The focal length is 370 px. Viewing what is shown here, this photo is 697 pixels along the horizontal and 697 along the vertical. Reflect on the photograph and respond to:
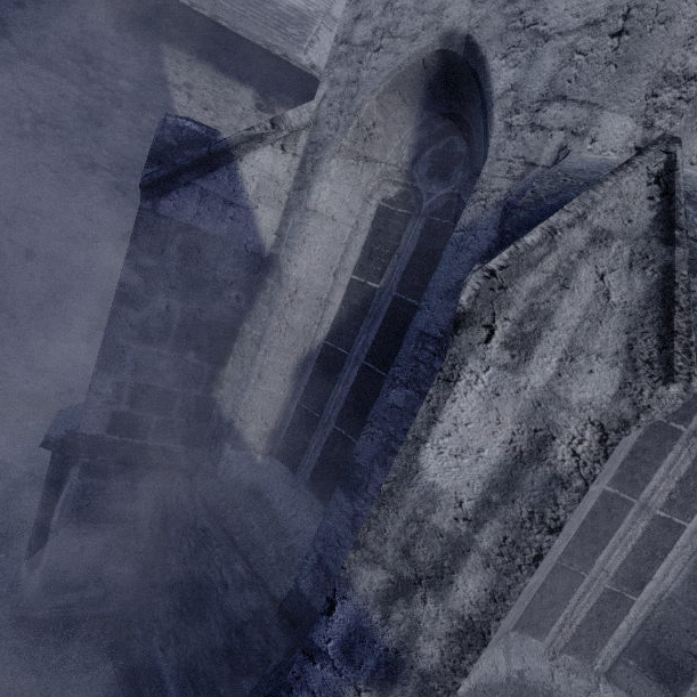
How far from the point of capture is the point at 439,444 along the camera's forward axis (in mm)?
1163

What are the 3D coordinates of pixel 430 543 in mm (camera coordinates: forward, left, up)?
(1173, -265, -631)

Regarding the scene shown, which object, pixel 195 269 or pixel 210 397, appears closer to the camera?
pixel 195 269

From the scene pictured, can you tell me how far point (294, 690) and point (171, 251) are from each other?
314 centimetres

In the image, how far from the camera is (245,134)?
310cm

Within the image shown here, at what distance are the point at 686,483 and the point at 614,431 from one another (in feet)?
7.43

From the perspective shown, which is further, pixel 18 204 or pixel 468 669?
pixel 18 204

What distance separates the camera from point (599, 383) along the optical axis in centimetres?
99

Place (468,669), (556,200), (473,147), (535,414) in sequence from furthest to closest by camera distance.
1. (473,147)
2. (556,200)
3. (468,669)
4. (535,414)

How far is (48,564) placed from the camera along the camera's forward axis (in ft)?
12.0

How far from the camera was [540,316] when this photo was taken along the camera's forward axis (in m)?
1.05

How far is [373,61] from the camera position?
285cm

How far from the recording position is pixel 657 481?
8.19 ft

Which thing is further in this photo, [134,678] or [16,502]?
[16,502]

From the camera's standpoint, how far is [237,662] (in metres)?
3.02

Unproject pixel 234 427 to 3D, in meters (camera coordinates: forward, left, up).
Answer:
(3.53, 1.11, -0.77)

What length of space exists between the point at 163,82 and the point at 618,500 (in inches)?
297

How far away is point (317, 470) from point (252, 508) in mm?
686

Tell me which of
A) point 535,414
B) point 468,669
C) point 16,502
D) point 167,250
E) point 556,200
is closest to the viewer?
point 535,414

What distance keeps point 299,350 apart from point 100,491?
2.46 metres

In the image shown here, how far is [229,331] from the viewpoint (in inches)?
142

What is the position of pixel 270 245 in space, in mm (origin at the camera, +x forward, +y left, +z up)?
(3453, 735, 966)

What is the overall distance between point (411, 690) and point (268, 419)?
8.52 feet
